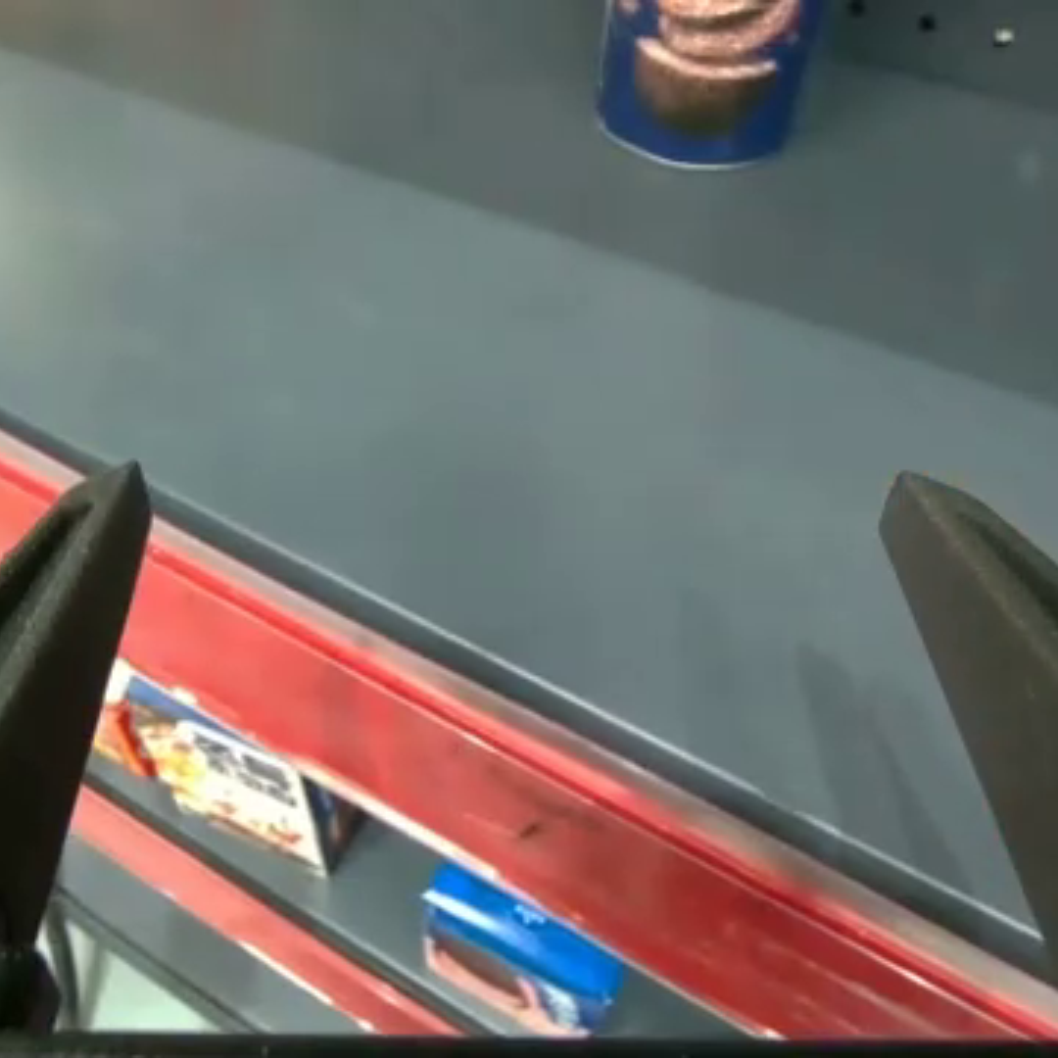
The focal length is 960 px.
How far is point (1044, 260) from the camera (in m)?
0.28
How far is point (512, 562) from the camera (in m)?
0.21
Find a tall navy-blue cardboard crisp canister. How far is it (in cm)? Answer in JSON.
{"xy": [703, 57], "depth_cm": 28.7}
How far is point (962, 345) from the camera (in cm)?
25.7
